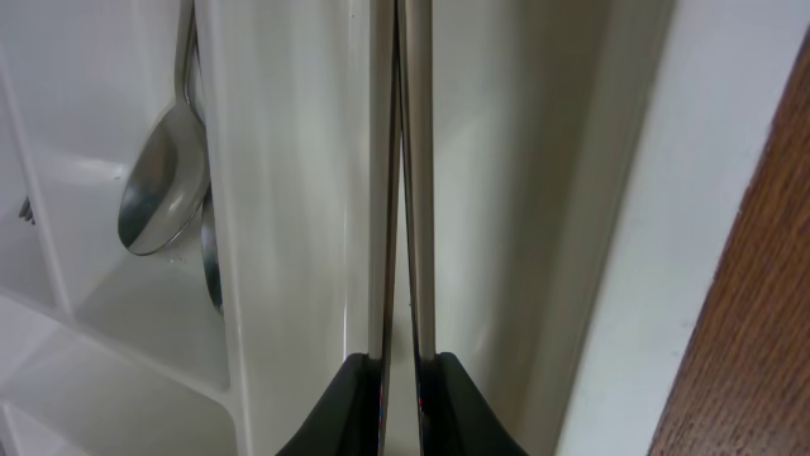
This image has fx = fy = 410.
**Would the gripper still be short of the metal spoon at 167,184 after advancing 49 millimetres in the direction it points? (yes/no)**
Yes

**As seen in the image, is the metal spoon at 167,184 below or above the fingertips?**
Above

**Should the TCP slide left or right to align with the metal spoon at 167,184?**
Left

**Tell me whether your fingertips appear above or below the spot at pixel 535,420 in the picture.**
Above

